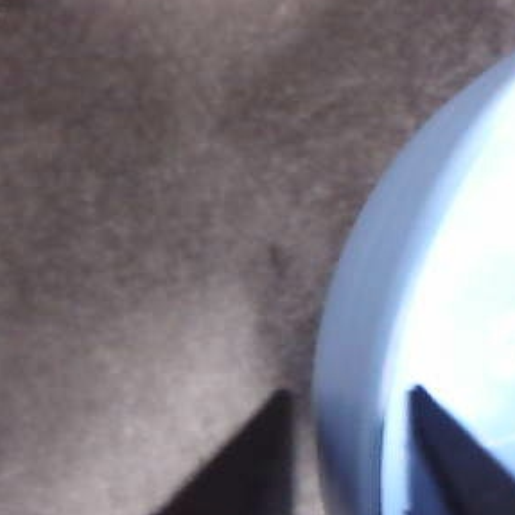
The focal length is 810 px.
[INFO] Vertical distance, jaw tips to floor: 36 mm
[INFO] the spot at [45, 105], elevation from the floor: 0 mm
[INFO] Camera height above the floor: 144 mm
